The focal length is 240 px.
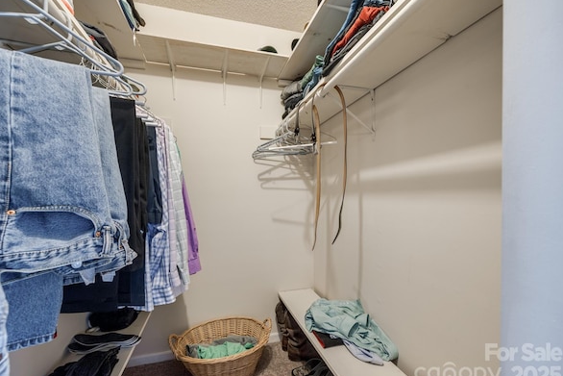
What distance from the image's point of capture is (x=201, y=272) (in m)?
1.72

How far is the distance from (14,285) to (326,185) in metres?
1.61

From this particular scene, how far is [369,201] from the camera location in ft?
4.22

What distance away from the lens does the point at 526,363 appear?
381 millimetres

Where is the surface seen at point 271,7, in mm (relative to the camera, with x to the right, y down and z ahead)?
(-71, -1186, 1592)

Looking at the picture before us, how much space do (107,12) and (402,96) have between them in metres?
1.46

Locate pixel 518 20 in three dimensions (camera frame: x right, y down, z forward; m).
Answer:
(0.40, -0.28, 0.41)

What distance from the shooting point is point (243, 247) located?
5.94ft

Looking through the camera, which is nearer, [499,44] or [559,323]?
[559,323]

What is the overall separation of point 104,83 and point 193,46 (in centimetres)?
69

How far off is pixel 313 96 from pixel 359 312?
3.89 feet

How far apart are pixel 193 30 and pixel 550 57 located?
190 cm

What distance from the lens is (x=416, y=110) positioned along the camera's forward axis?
3.28ft

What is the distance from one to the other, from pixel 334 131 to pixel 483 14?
0.98 m

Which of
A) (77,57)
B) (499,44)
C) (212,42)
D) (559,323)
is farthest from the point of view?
(212,42)

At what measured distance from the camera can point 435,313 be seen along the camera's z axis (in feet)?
2.94

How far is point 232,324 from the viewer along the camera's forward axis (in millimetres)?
1693

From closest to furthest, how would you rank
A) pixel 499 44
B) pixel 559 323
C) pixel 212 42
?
pixel 559 323
pixel 499 44
pixel 212 42

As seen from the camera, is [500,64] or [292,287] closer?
[500,64]

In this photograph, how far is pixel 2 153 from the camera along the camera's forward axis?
0.36m

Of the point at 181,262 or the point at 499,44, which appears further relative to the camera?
the point at 181,262

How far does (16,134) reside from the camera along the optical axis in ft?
1.24

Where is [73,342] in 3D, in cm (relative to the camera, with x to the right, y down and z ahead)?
(-105, 78, 115)
